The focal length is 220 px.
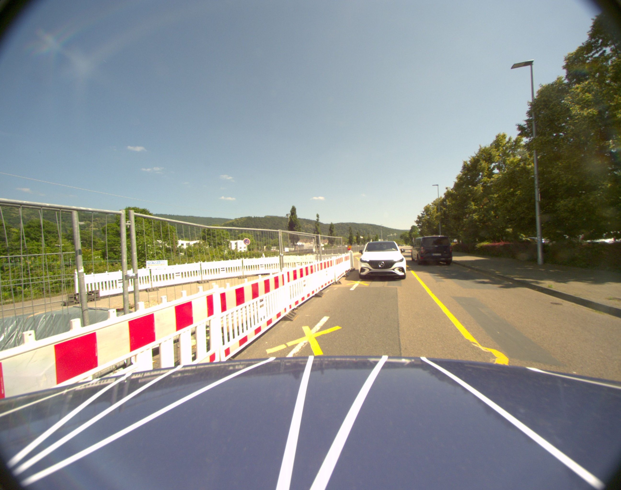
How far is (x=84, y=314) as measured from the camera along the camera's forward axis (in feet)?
23.2

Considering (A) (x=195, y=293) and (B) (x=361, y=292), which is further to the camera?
(A) (x=195, y=293)

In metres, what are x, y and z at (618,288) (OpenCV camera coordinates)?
(8.75, 1.17, 6.22)

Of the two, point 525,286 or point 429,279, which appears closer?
point 525,286

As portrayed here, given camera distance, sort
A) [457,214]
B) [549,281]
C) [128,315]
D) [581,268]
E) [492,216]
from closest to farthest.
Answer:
[128,315] → [549,281] → [581,268] → [492,216] → [457,214]

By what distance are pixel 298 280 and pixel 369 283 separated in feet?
14.9

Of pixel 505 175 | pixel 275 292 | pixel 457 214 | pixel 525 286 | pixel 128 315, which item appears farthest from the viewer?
pixel 457 214

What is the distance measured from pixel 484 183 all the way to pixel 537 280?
54.8 feet

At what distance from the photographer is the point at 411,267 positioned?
47.6 feet

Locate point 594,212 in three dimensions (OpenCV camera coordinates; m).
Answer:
(10.61, -1.31, 8.19)

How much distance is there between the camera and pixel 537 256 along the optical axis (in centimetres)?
1136

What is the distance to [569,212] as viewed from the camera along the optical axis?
879 cm

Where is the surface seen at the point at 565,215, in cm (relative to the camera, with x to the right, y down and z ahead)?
(1031, -129, 885)

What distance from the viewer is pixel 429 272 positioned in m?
11.7

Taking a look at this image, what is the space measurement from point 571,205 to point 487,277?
12.6ft

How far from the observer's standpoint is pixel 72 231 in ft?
6.02

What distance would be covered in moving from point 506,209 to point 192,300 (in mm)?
17798

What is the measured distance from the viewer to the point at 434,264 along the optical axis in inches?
603

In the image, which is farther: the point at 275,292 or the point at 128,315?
the point at 275,292

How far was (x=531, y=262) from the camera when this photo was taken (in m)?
11.9

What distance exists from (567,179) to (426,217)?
4241 cm

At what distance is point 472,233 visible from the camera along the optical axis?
22076mm

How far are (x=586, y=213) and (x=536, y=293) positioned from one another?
507 centimetres
